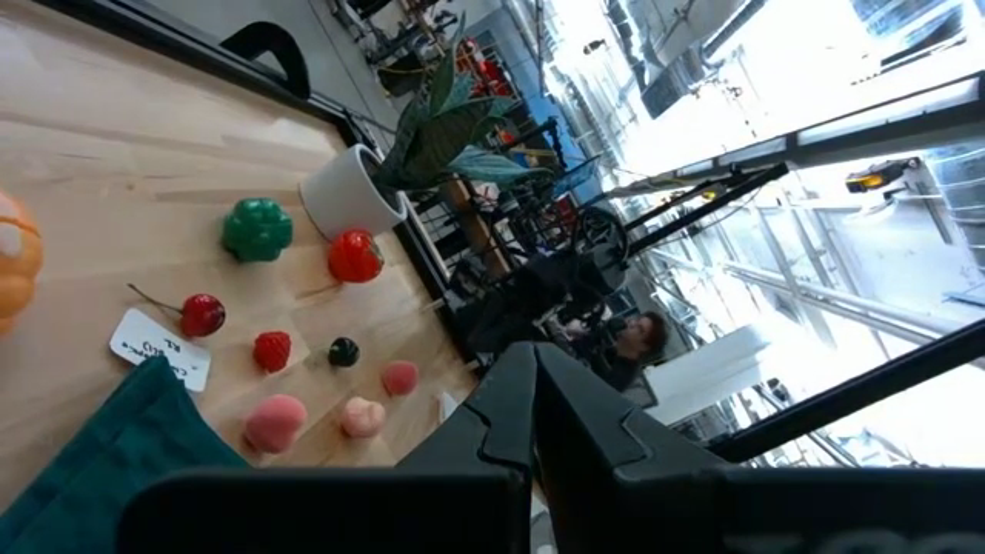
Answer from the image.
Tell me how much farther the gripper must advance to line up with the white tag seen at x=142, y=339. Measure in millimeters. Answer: 134 millimeters
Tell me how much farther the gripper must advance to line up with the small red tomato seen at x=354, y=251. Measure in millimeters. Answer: 375 millimeters
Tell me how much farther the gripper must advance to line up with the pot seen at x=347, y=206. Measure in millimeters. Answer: 414 millimeters
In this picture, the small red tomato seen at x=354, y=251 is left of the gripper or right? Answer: Left
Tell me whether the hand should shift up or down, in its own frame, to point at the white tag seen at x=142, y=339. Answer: Down
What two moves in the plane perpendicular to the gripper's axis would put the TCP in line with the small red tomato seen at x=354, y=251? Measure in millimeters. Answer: 150 millimeters to the left; 84 millimeters down
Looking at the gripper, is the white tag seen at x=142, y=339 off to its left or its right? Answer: Left
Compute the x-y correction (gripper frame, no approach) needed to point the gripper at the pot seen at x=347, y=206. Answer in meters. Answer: 0.17 meters to the left; 0.05 meters down
